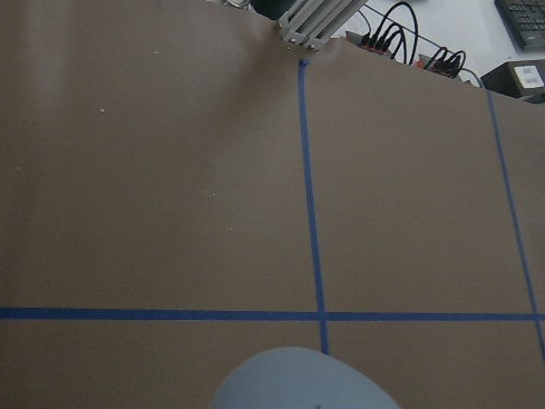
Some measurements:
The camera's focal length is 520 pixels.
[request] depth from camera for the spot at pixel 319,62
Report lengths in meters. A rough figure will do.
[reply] 0.73 m
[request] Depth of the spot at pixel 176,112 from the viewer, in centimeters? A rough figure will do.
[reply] 60 cm
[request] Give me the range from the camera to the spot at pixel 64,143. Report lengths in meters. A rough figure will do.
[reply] 0.52 m
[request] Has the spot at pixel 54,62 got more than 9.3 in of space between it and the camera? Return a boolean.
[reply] true
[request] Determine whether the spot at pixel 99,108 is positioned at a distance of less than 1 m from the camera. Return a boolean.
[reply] true
